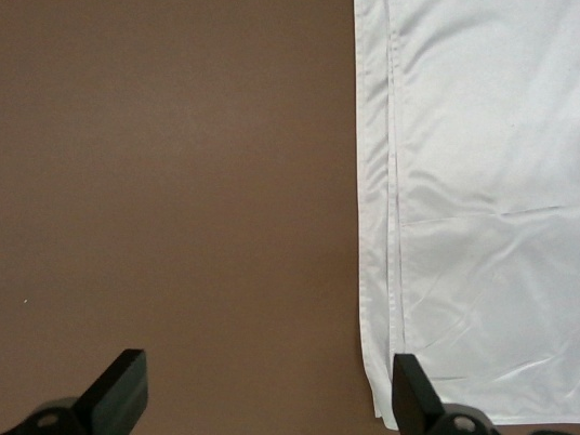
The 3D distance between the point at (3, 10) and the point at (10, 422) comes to 63.0 cm.
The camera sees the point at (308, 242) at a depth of 61.2 cm.
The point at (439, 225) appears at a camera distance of 59.7 cm.
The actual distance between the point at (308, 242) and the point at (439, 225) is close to 19.0 cm.
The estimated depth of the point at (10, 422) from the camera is 68.4 cm.
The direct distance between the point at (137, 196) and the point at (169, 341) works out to 22.7 cm.
